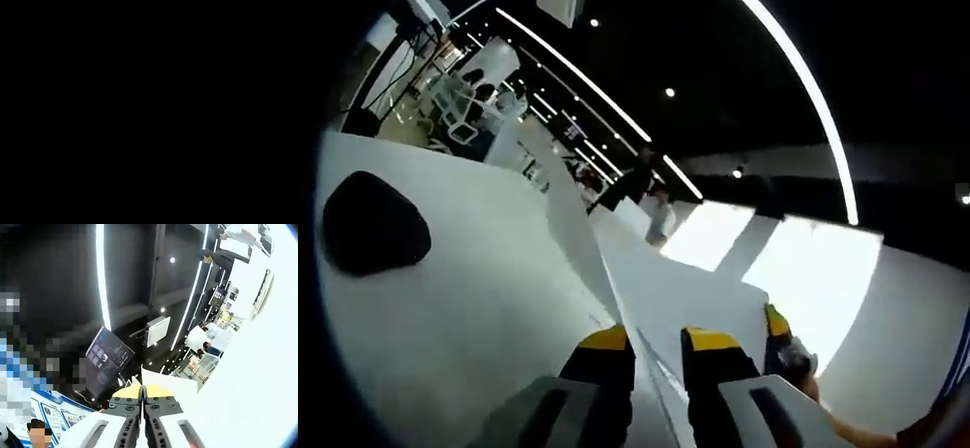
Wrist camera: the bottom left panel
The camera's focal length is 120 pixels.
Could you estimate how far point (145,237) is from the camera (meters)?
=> 1.77 metres
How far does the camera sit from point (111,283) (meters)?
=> 2.06 metres
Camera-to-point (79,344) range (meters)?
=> 2.35 metres
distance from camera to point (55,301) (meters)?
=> 1.50 metres
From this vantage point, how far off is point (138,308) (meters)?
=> 2.91 metres
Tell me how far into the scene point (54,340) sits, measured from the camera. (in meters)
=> 1.84 metres
